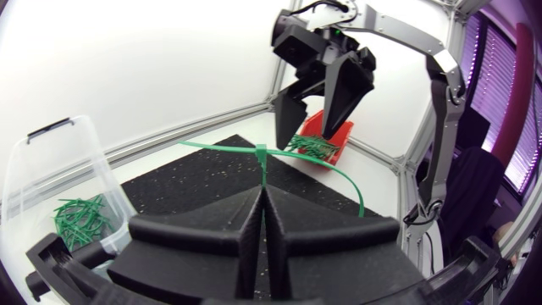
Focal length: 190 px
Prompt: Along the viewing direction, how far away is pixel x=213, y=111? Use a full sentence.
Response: The estimated depth of pixel x=213, y=111 from the camera is 0.697 m.

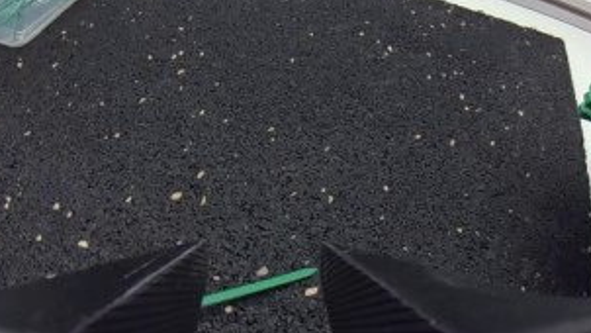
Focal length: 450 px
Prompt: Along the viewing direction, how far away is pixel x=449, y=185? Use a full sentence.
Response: The estimated depth of pixel x=449, y=185 from the camera is 0.261 m.

